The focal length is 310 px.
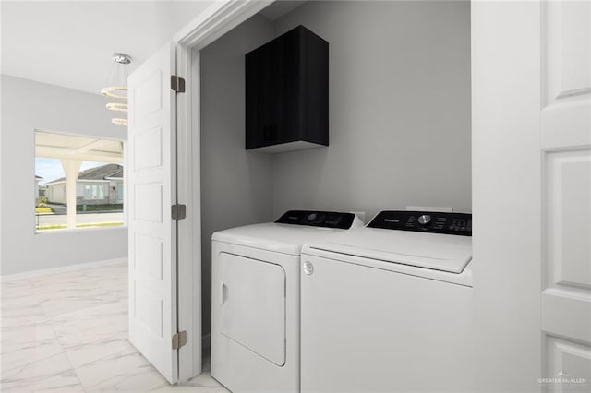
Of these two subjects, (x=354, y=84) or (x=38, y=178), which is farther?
(x=38, y=178)

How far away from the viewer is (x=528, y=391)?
72 centimetres

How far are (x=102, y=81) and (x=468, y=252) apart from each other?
15.8 ft

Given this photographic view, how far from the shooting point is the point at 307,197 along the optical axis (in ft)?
7.66

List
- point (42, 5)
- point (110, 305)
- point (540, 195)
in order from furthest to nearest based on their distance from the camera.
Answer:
1. point (110, 305)
2. point (42, 5)
3. point (540, 195)

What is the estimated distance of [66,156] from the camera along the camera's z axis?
15.5 feet

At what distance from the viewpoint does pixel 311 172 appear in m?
2.31

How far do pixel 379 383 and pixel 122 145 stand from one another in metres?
5.44

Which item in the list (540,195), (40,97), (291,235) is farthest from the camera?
(40,97)

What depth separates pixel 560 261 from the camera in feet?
2.22

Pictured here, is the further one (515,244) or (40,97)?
(40,97)

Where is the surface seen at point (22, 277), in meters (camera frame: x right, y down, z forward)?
(-3.55, 1.05, 3.98)

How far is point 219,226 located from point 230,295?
0.65 metres

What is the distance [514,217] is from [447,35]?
1351 millimetres

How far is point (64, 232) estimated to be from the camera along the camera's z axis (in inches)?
172

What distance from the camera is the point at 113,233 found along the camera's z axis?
4.80 meters

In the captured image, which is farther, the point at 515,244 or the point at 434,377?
the point at 434,377

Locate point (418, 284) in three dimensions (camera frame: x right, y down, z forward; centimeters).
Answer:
(40, 28, 99)

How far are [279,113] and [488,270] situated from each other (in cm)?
161

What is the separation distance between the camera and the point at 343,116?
6.96ft

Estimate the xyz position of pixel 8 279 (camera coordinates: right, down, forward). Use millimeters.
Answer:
(-3631, 1058, 3883)

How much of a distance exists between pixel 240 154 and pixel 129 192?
34.2 inches

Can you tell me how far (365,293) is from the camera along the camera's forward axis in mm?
1118
